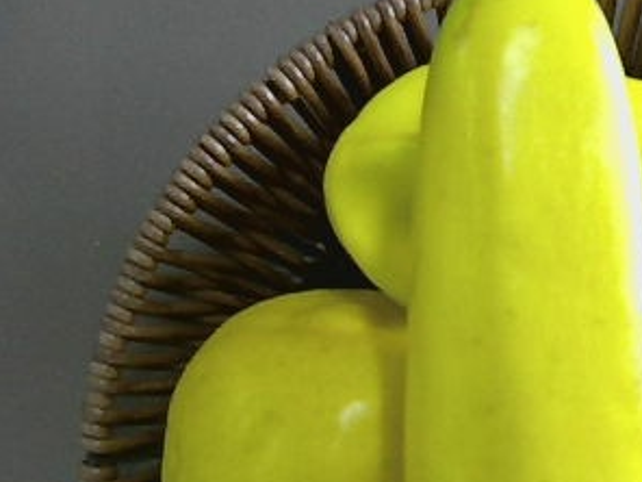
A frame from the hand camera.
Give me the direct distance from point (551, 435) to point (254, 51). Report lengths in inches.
Roughly 5.9 inches
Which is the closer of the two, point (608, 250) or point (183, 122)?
Point (608, 250)
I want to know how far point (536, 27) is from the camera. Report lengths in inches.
Roughly 6.4 inches
